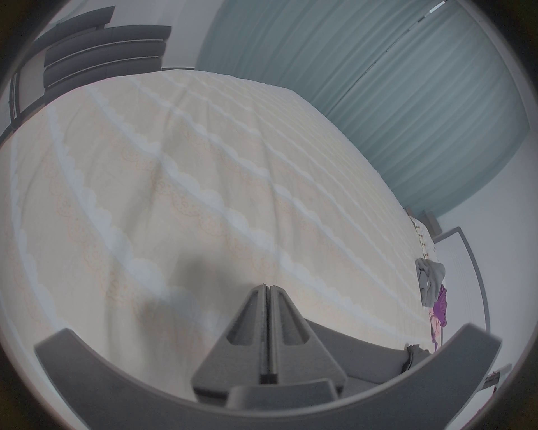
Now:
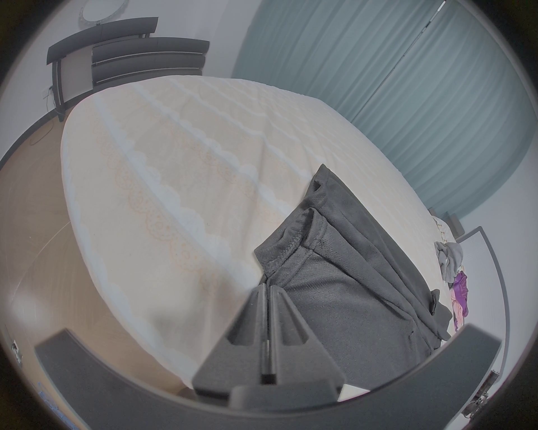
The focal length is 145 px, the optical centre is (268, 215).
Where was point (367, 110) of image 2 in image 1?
[346, 103]
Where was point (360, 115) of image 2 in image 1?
[338, 108]
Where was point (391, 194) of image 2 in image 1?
[376, 227]
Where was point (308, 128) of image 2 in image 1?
[256, 147]
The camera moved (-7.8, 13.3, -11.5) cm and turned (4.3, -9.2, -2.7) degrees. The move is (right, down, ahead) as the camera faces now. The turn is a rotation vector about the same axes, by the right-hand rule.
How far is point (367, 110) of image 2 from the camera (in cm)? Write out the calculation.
Match in image 1: (346, 103)
Lens distortion: too large to triangulate
Depth ≈ 101.8 cm
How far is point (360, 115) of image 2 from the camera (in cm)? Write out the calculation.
Match in image 1: (338, 108)
Lens distortion: too large to triangulate
Depth ≈ 107.9 cm
